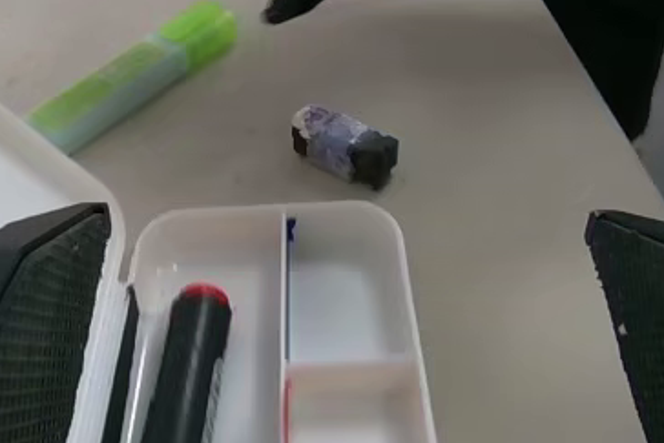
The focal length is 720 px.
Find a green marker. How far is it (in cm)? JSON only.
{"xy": [203, 30], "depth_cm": 31.0}
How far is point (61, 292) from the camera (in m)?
0.085
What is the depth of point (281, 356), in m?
0.190
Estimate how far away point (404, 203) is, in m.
0.250
